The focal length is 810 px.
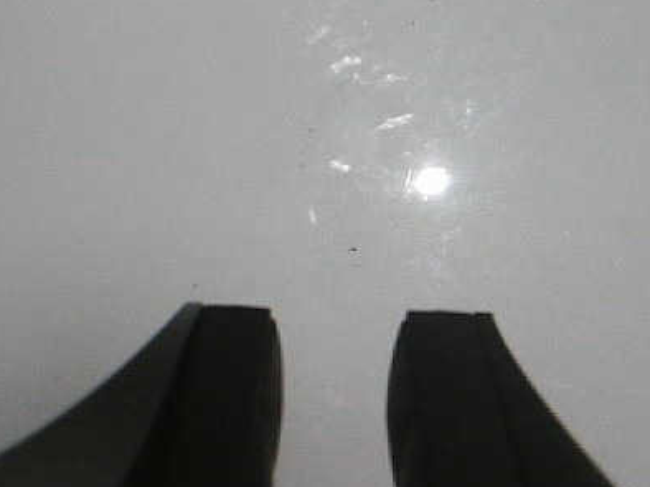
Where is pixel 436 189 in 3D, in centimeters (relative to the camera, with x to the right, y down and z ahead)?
(5.1, -2.5, 36.8)

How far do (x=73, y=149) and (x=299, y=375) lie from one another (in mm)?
179

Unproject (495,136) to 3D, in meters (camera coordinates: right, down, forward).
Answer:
(0.080, -0.050, 0.375)

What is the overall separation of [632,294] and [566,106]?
0.317 ft

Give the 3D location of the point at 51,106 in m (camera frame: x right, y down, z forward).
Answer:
(-0.149, -0.075, 0.440)

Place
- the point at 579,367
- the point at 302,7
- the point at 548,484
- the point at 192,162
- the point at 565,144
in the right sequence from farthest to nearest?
1. the point at 302,7
2. the point at 192,162
3. the point at 565,144
4. the point at 579,367
5. the point at 548,484

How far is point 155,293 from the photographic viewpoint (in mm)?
374

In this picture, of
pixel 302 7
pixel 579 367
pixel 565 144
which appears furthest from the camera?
pixel 302 7

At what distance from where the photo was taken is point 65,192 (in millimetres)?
411

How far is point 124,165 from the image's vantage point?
412mm

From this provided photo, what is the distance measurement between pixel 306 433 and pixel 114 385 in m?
0.246

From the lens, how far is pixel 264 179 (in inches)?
15.36

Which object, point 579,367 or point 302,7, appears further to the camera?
point 302,7

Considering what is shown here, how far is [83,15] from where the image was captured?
18.50 inches

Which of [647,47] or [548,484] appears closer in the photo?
[548,484]

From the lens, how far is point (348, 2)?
17.03 inches

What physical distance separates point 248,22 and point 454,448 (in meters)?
0.385

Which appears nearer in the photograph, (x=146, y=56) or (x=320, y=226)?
(x=320, y=226)

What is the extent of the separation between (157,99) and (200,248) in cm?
9.7

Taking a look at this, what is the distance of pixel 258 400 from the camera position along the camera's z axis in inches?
3.74

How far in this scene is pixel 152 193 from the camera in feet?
1.312

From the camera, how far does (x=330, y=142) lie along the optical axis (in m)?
0.392

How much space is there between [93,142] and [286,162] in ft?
0.353
